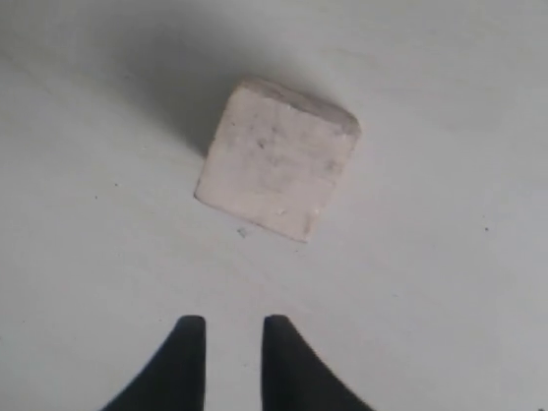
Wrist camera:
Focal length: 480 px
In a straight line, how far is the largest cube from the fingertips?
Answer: Around 59 millimeters.
